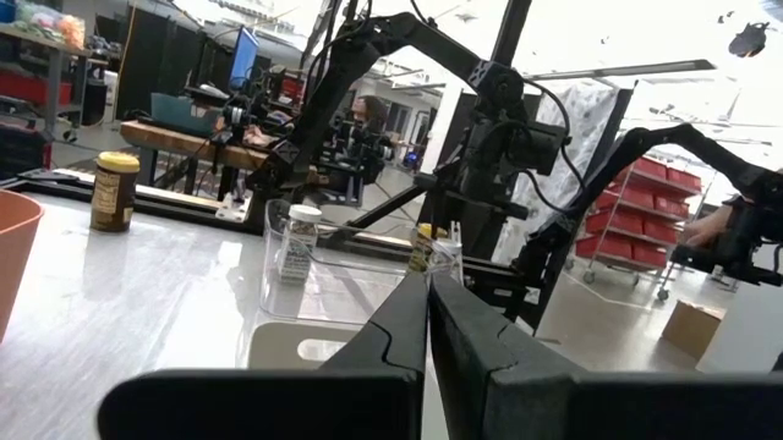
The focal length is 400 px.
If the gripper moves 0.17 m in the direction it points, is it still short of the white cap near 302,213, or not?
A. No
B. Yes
B.
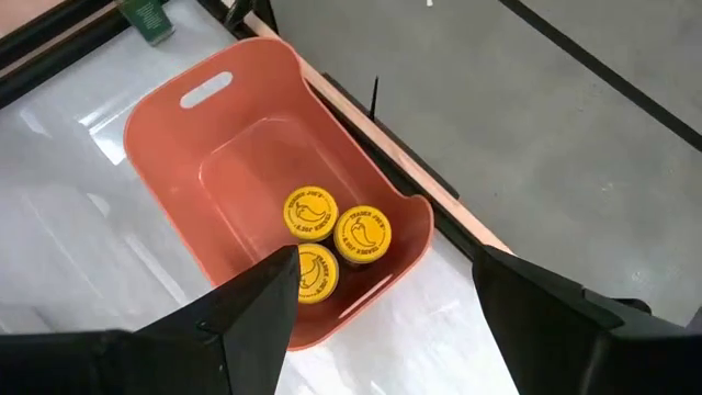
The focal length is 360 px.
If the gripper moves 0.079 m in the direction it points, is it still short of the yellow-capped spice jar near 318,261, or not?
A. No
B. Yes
B.
